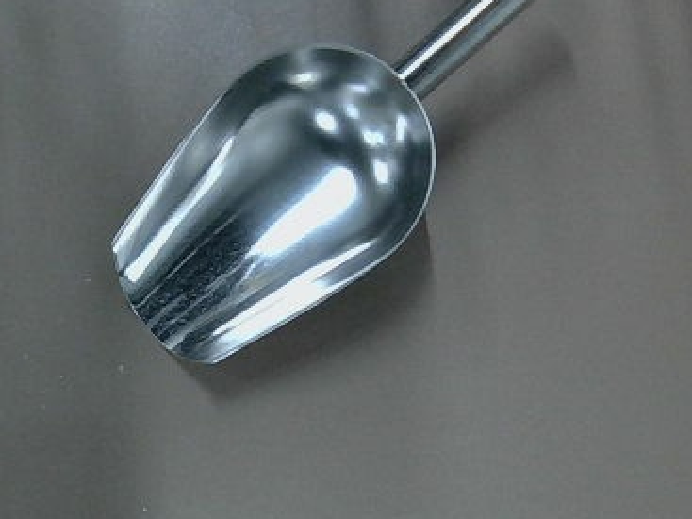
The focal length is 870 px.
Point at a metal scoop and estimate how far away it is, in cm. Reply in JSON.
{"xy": [298, 184], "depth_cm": 36.1}
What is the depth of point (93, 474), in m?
0.384
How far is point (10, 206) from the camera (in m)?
0.398
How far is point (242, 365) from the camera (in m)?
0.385
